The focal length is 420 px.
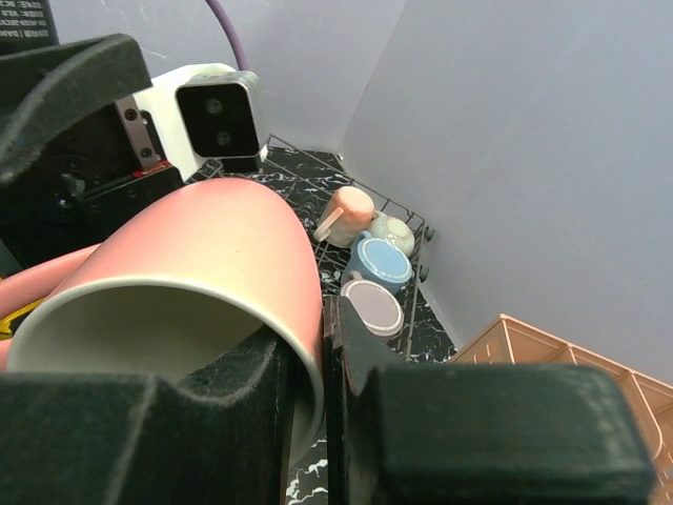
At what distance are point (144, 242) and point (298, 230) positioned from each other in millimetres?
59

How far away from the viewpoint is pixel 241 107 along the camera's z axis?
0.22m

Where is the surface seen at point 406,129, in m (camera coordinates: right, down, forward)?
(0.149, -0.273, 0.892)

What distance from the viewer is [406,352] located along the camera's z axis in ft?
2.13

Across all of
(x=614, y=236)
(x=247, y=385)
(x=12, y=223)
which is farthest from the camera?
(x=614, y=236)

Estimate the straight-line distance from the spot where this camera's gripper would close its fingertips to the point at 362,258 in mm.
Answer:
521

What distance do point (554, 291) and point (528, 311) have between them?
0.181 ft

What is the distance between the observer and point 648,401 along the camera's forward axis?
1.473 ft

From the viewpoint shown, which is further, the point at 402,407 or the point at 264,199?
the point at 264,199

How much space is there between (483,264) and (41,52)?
699mm

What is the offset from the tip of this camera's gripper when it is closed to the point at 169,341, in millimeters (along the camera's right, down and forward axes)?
(-55, 15, 6)

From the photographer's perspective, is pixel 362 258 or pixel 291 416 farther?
pixel 362 258

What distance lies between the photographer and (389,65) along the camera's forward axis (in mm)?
926

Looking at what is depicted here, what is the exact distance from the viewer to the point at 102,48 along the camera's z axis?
0.17 meters

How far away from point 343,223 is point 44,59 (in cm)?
60.9

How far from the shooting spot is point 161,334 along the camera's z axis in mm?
153

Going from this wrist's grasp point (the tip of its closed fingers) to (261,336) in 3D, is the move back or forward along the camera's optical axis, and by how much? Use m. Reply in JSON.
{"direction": "back", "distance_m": 0.049}

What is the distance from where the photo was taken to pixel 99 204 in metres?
0.20

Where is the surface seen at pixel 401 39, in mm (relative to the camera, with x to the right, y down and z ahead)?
(139, -473, 896)

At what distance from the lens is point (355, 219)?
2.464ft

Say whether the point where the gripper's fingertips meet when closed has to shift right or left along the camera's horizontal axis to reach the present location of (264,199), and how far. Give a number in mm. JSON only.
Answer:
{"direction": "left", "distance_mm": 19}

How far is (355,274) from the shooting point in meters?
0.66

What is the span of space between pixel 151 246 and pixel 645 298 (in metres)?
0.64

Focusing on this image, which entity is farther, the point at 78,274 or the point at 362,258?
the point at 362,258

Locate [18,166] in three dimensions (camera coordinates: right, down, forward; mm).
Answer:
(-104, -29, 134)

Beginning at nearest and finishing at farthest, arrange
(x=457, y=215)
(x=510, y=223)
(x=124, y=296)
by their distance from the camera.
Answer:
(x=124, y=296) → (x=510, y=223) → (x=457, y=215)

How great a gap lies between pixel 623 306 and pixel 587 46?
1.241 feet
